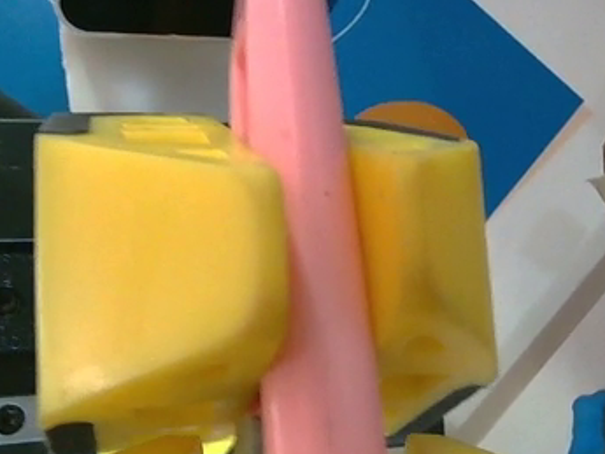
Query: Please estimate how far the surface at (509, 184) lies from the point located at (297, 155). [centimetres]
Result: 73.2
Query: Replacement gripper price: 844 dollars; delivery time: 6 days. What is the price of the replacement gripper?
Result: The replacement gripper costs 844 dollars.
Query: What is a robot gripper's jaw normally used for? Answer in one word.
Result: Gripping
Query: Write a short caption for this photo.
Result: Yellow gripper holding a pink object
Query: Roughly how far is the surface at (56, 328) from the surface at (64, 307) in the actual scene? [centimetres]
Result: 0.3
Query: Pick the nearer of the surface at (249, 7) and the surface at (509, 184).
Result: surface at (249, 7)
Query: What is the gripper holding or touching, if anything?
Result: It is holding a long, smooth pink object between its yellow jaws.
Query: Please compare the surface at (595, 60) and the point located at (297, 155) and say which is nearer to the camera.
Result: point located at (297, 155)
